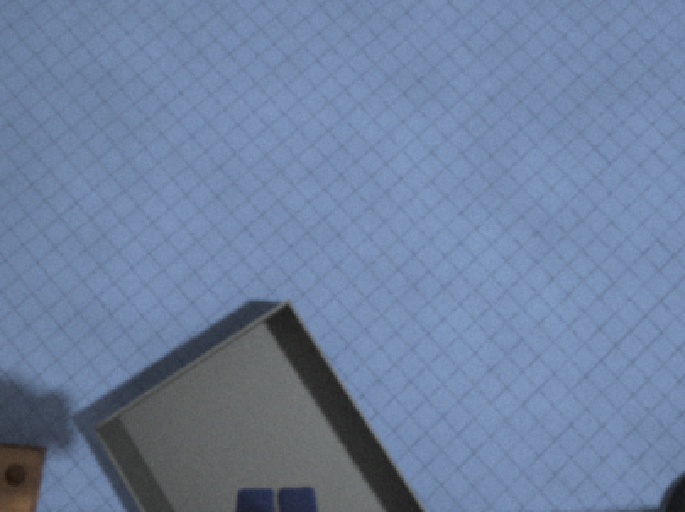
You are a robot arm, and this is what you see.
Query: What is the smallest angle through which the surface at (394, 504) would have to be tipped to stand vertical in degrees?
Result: 90
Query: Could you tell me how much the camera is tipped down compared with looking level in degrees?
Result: 80
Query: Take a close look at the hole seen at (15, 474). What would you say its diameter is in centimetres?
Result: 1.3
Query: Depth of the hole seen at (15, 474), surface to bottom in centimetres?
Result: 0.8
